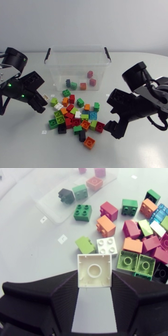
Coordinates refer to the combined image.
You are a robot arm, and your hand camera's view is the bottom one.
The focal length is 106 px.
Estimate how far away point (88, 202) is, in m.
0.243
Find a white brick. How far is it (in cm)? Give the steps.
Location: (95, 268)
Opposite edges: (94, 254), (95, 287)
Size in the image = √((95 − 94)² + (287 − 254)²) = 33 px
Physical size ≈ 3.3 cm
Depth = focal length × physical size ÷ size in the image = 106 × 3.3 ÷ 33 = 10.6 cm
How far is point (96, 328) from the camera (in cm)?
14.9
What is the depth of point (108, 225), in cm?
18.1
